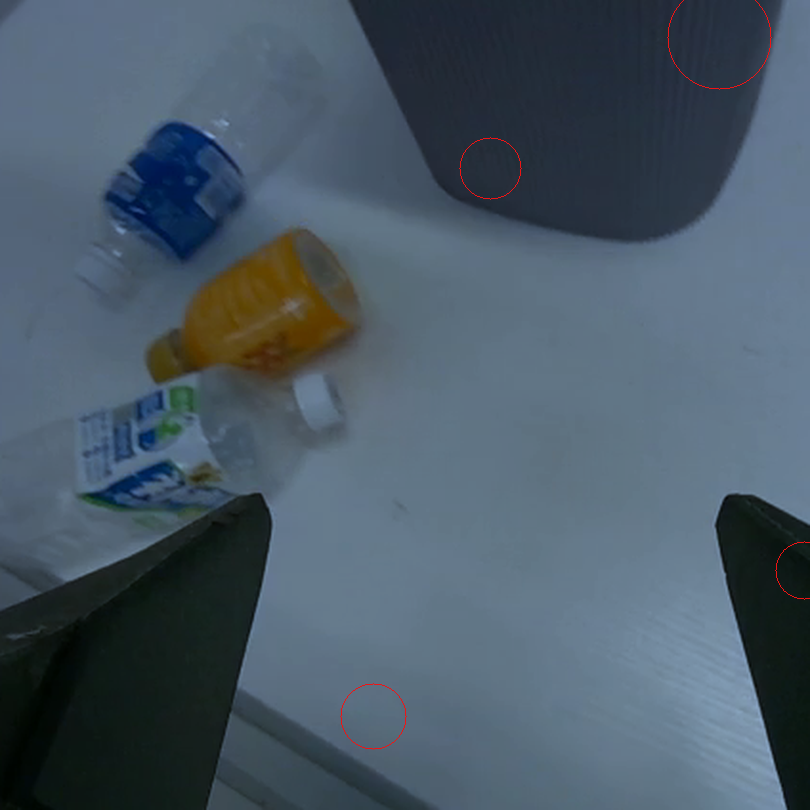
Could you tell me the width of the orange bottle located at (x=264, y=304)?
The orange bottle located at (x=264, y=304) measures 2.5 inches across.
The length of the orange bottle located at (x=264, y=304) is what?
The actual length of the orange bottle located at (x=264, y=304) is close to 4.7 inches.
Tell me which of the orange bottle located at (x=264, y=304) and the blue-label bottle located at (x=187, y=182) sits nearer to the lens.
Measured from the camera, the closer of the orange bottle located at (x=264, y=304) and the blue-label bottle located at (x=187, y=182) is the orange bottle.
